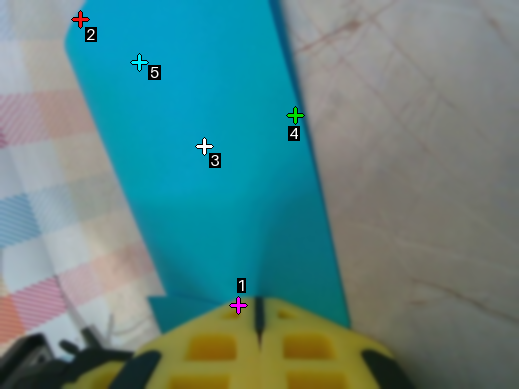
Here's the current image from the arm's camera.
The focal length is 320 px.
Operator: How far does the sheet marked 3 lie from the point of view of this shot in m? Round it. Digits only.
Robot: 0.09
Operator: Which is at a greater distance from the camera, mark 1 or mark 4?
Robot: mark 1
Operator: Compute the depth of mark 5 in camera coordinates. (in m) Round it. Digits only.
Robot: 0.10
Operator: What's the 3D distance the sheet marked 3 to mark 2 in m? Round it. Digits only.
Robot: 0.08
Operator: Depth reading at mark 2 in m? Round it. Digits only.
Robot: 0.12
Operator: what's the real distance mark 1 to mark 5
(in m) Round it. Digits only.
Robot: 0.08
